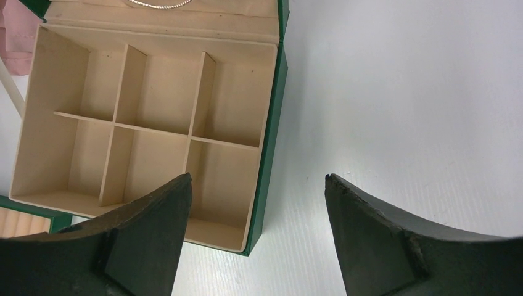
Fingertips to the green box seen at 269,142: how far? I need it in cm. 7.5 centimeters
